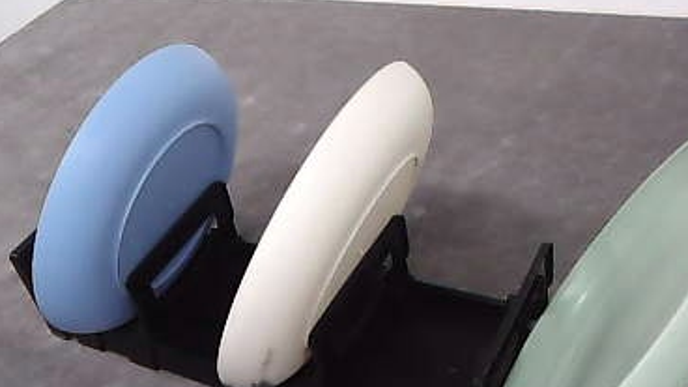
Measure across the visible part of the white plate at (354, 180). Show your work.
Actual size ≈ 17.6 cm
Opposite edges: (226, 381), (421, 80)
Apparent size = √((421 − 226)² + (381 − 80)²) = 359 px
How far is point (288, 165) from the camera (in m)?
0.699
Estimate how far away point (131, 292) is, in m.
0.523
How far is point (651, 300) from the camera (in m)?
0.415
